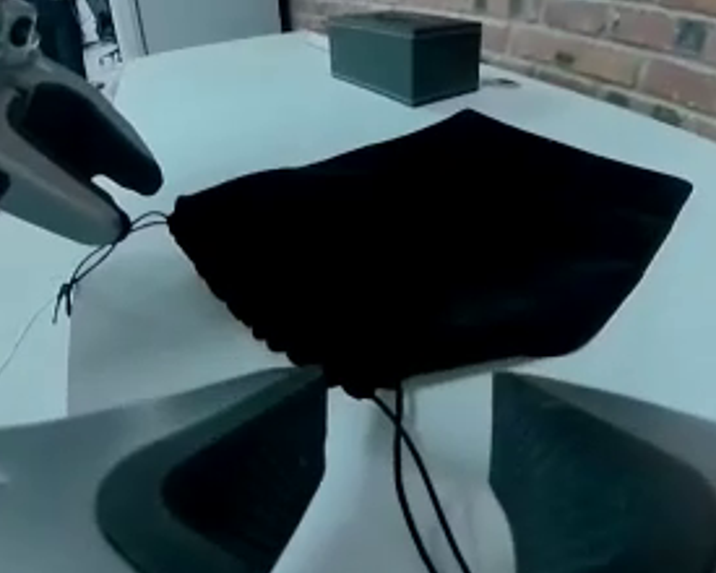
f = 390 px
| the spot at pixel column 701, row 170 or the spot at pixel column 626, row 139 farther away | spot at pixel column 626, row 139 |
| the spot at pixel column 264, row 48 → the spot at pixel column 626, row 139 length (cm) | 77.8 |
| depth reading for the spot at pixel column 264, row 48 (cm) | 78.1 |
| farther object (the spot at pixel column 620, row 66 | the spot at pixel column 264, row 496) | spot at pixel column 620, row 66 |
| more distant of the spot at pixel column 680, row 269 / the spot at pixel column 462, row 79 | spot at pixel column 462, row 79 |
| line length the spot at pixel column 680, row 269 to the spot at pixel column 462, row 79 (cm) | 36.3 |
